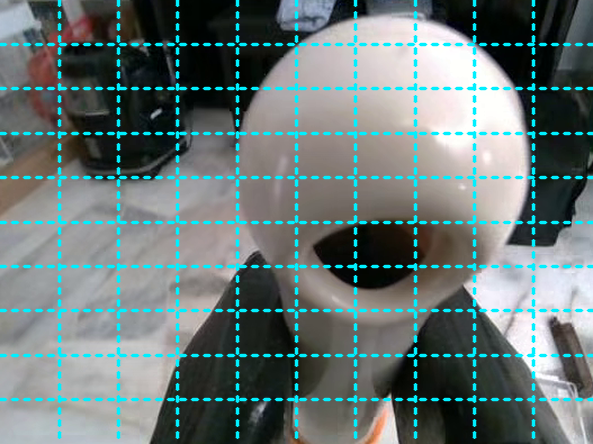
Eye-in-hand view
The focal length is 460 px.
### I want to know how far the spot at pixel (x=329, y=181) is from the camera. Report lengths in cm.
6 cm

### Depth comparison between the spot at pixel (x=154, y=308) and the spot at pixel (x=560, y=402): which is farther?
the spot at pixel (x=154, y=308)

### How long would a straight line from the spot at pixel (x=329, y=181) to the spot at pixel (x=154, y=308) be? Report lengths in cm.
106 cm

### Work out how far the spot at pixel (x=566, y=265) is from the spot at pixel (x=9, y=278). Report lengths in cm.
137 cm

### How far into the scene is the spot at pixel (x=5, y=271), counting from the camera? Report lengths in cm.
118 cm

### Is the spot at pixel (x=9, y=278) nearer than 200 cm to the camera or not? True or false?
true

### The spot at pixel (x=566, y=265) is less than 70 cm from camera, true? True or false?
false

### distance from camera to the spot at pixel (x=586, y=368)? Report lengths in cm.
82 cm

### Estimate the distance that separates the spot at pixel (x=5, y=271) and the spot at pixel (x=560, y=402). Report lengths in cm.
130 cm

